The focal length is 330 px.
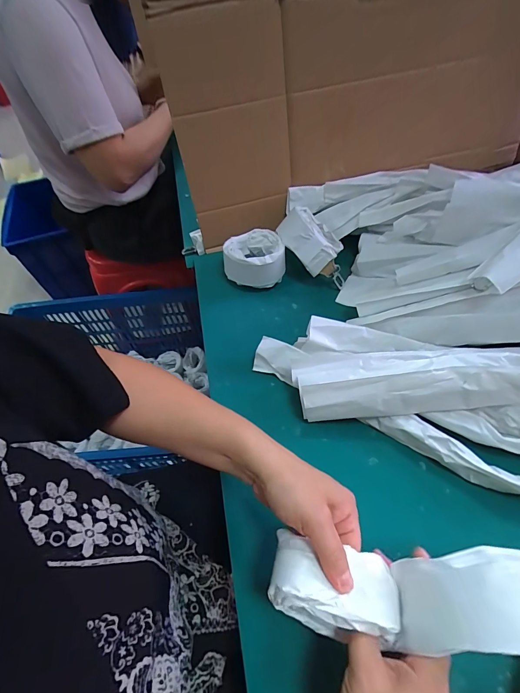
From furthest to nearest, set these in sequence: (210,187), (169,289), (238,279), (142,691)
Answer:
(169,289)
(210,187)
(238,279)
(142,691)

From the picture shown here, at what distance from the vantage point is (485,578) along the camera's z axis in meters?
0.219

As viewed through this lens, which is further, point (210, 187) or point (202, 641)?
point (210, 187)

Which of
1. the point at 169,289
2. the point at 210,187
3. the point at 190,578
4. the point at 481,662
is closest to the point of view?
the point at 481,662

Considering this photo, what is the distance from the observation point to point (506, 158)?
597mm

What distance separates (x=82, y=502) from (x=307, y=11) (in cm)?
56.1

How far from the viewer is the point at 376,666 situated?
22.5 cm

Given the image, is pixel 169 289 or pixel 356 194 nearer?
pixel 356 194

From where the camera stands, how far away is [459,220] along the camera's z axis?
423mm

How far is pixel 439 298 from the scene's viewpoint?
16.32 inches

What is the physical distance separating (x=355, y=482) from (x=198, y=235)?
46.7 cm

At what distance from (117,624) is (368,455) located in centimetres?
28.6

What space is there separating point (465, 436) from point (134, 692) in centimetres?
36.3

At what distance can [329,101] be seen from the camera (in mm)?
434

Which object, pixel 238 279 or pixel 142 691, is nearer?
pixel 142 691

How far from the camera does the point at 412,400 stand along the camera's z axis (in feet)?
1.210

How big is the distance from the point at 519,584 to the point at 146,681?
0.774 feet

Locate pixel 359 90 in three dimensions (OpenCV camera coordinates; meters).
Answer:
(0.134, -0.344, 0.449)

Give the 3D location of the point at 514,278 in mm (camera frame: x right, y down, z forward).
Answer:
(268, -72, 352)

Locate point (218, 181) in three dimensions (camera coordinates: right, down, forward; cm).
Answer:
(-9.4, -37.9, 76.7)

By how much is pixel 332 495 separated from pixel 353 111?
0.482 meters

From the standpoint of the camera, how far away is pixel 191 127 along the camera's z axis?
54.1cm

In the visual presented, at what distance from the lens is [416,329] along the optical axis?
0.421 meters
